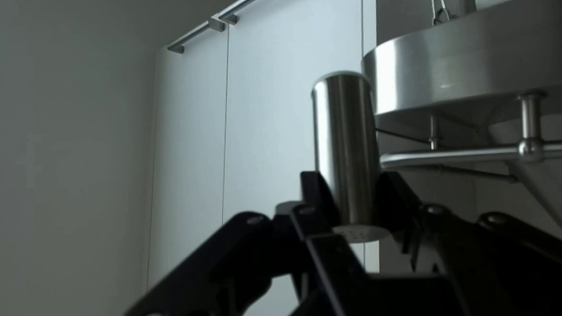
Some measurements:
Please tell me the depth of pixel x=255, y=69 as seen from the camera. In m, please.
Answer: roughly 0.575 m
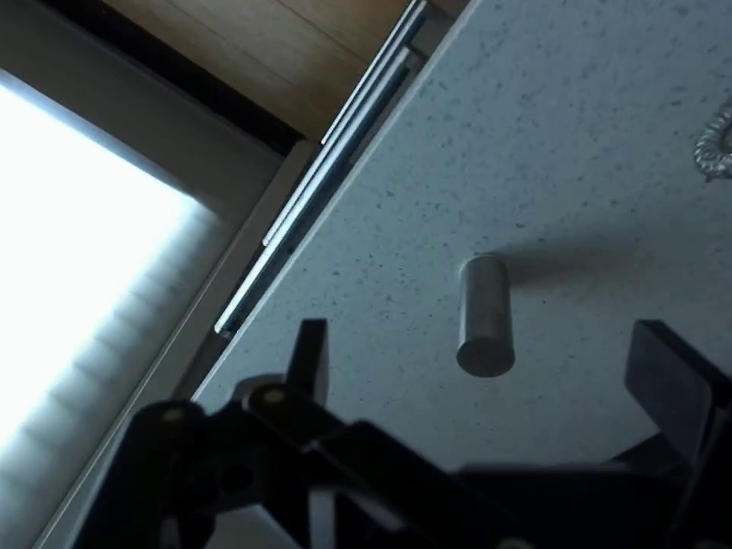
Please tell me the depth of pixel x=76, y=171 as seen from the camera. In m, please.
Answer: roughly 0.938 m
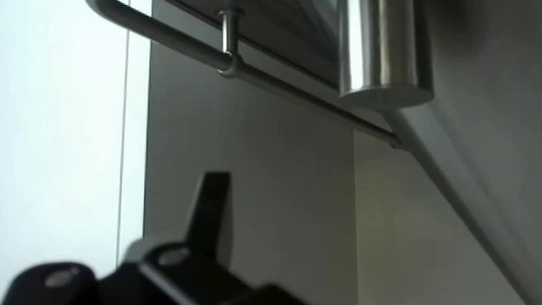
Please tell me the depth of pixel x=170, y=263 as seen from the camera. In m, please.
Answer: roughly 0.114 m
